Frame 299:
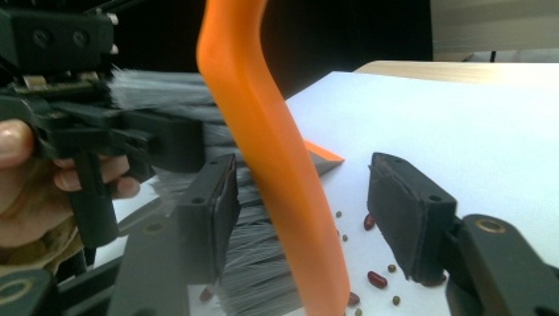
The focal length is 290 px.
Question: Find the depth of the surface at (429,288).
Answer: 6.9 in

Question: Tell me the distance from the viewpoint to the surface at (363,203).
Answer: 10.1 in

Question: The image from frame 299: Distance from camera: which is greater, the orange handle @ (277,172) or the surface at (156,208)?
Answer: The surface at (156,208)

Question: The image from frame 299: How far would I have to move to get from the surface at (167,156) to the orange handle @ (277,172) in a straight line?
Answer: 2.2 in

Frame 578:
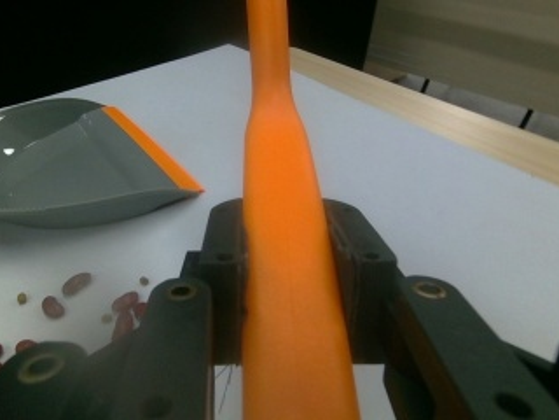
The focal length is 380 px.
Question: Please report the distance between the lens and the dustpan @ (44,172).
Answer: 11.1 in

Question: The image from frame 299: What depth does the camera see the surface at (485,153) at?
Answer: 9.8 in

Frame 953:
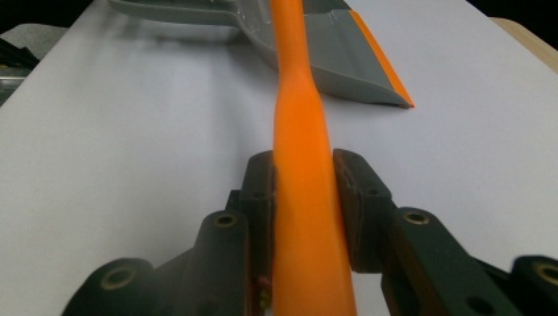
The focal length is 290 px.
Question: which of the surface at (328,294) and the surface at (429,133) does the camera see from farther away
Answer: The surface at (429,133)

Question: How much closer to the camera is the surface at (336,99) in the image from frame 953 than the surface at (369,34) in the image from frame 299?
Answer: 32.2 in

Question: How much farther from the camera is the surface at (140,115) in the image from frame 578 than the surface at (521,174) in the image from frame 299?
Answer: 5.6 in

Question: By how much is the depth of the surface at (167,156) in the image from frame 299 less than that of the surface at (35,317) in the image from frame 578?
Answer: 2.7 in

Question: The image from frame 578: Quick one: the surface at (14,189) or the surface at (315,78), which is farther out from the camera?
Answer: The surface at (315,78)

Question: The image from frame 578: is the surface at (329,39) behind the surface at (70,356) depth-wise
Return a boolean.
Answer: True

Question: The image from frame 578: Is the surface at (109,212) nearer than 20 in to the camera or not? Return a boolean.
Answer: True

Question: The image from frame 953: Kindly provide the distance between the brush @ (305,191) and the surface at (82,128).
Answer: 6.9 in

